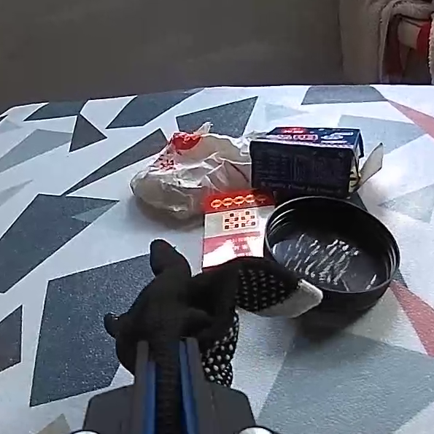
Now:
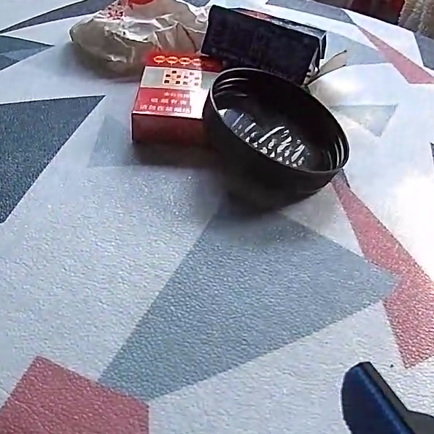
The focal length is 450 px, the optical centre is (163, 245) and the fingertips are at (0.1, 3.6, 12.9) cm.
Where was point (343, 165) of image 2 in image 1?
[397, 268]
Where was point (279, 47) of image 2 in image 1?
[319, 169]
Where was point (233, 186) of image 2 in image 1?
[303, 315]
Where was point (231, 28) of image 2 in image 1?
[273, 159]
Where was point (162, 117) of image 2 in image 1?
[228, 262]
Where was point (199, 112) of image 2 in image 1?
[260, 253]
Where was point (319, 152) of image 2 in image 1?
[374, 262]
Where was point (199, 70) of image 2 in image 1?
[253, 207]
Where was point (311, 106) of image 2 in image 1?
[359, 218]
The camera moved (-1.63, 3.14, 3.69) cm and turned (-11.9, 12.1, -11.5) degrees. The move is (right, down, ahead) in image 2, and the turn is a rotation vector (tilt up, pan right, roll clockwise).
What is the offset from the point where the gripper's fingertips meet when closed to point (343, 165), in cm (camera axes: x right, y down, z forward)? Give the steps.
In image 1: (397, 268)
Lens distortion: too large to triangulate
Depth by eye ≈ 25.0 cm
Right of the camera ≈ 10.7 cm
Down from the camera ≈ -4.8 cm
Offset = (right, down, depth) − fingertips = (10.7, -4.8, 25.0) − (0.1, 3.6, 12.9) = (10.6, -8.4, 12.1) cm
Between the fingers? no
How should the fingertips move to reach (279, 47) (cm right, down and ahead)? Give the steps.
In image 1: (319, 169)
Lens distortion: too large to triangulate
Depth by eye ≈ 29.2 cm
Right of the camera ≈ 8.3 cm
Down from the camera ≈ -14.1 cm
Offset = (right, down, depth) − fingertips = (8.3, -14.1, 29.2) − (0.1, 3.6, 12.9) = (8.2, -17.7, 16.3) cm
Between the fingers? no
